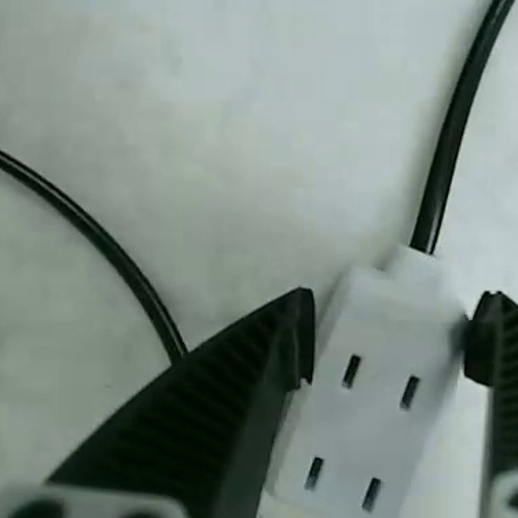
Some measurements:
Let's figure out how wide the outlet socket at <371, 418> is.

Approximately 2.7 cm

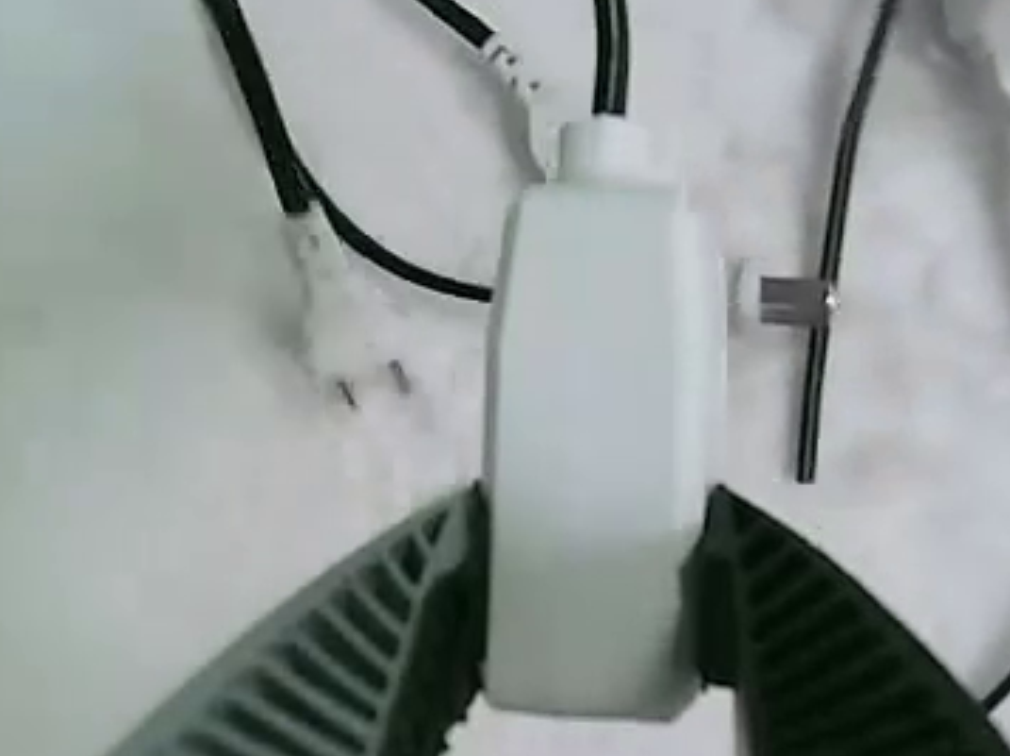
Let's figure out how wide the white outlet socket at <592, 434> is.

Approximately 2.2 cm

